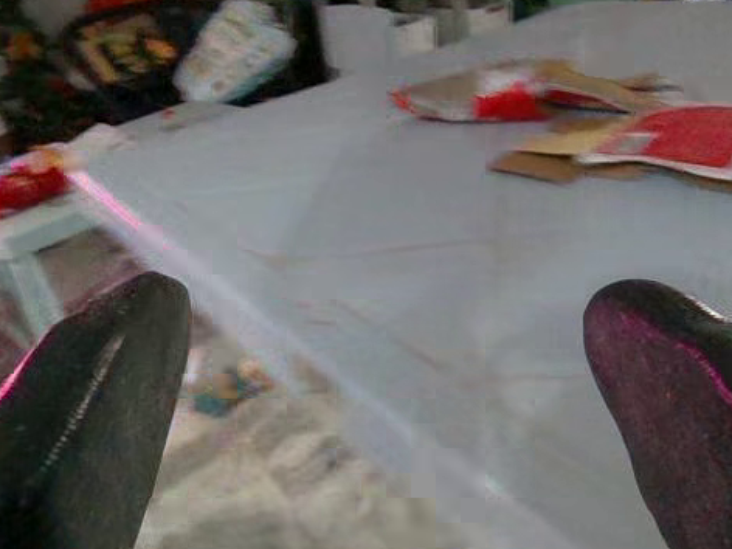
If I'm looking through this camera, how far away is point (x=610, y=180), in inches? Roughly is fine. Roughly 14 inches
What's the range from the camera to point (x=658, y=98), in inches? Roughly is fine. Roughly 18 inches
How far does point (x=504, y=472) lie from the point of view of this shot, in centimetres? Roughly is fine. Roughly 20 centimetres
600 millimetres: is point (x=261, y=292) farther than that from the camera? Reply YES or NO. NO
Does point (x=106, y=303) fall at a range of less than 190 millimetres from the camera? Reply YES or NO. YES
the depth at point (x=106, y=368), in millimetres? Roughly 68 millimetres
